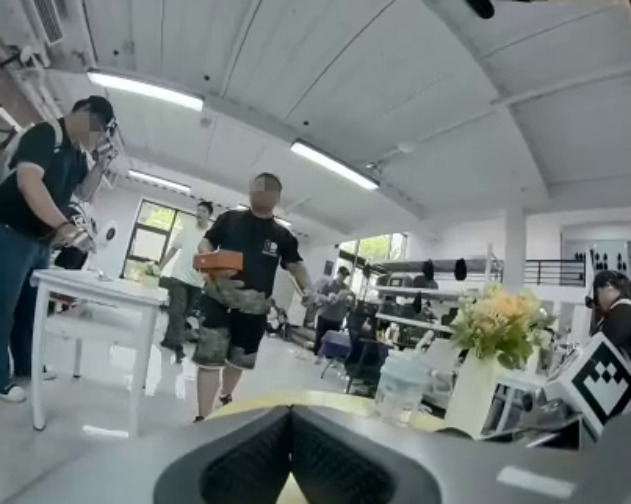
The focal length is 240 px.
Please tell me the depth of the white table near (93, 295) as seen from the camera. approximately 0.79 m
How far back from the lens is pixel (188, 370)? approximately 2.10 m
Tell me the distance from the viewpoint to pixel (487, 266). approximately 2.45 m
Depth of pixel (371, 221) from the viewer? approximately 5.15 m
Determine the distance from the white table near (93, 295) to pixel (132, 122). approximately 3.57 m
